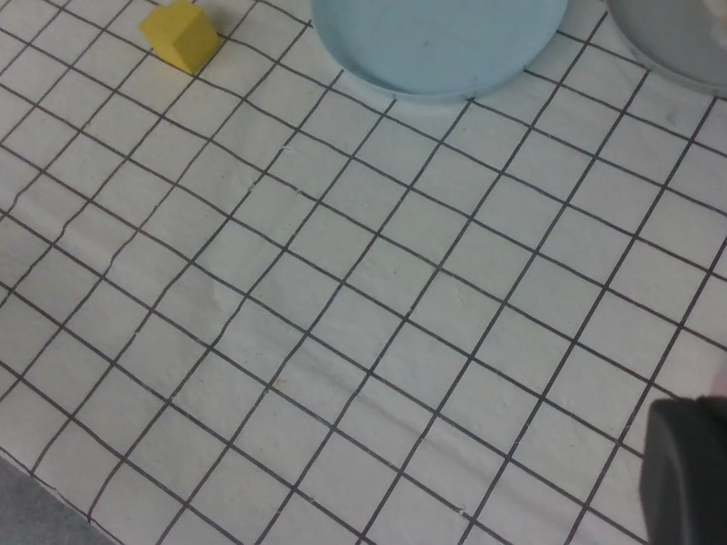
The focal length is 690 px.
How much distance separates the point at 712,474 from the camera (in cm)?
8.6

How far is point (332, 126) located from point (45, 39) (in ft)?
0.862

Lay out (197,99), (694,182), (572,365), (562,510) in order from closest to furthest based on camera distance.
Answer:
(562,510) → (572,365) → (694,182) → (197,99)

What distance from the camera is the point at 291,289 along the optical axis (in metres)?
0.454

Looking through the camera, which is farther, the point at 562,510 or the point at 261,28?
the point at 261,28

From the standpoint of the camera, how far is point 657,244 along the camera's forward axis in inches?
16.49

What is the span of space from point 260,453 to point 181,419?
5.6 centimetres

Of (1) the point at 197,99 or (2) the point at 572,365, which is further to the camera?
(1) the point at 197,99

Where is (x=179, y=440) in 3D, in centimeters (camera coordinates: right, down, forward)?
(-11.1, 10.2, 42.7)

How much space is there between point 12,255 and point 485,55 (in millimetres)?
363

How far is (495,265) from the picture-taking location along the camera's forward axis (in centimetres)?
43.4

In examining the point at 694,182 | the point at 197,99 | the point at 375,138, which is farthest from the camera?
the point at 197,99

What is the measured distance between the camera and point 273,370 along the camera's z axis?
1.422 ft

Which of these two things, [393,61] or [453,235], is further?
[393,61]

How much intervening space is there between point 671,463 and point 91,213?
48.3 centimetres

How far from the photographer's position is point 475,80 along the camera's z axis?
48.6 centimetres

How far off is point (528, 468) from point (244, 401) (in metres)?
0.176

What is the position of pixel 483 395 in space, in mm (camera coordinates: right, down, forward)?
(71, 73, 402)

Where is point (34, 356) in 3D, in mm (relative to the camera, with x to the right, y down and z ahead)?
(-214, 55, 469)

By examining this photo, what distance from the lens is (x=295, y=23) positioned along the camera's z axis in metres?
0.544

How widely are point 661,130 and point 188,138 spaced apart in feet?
1.097

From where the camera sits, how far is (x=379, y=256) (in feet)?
1.483

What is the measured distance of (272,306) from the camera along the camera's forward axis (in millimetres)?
452
